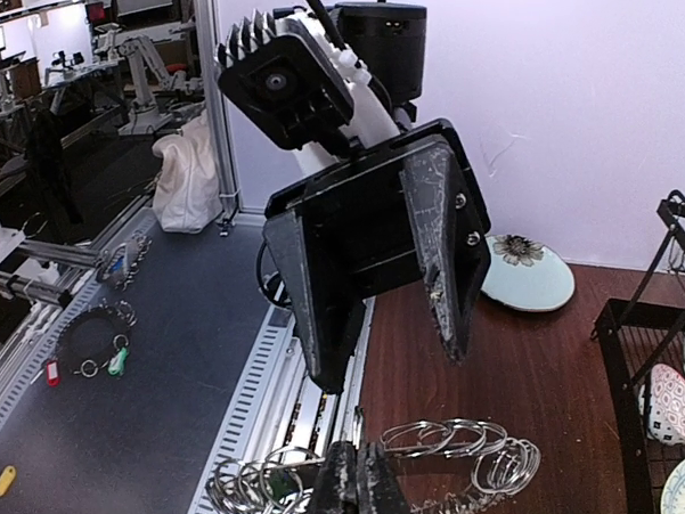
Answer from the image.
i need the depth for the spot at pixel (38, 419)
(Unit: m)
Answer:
That's 0.395 m.
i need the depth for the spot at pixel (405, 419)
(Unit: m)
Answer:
That's 0.433 m.
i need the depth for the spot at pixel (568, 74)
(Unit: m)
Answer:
That's 0.519 m.
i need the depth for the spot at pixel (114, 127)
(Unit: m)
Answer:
That's 3.477 m.
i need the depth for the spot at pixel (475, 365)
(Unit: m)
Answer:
That's 0.491 m.
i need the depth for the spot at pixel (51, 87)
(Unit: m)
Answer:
That's 2.496 m.
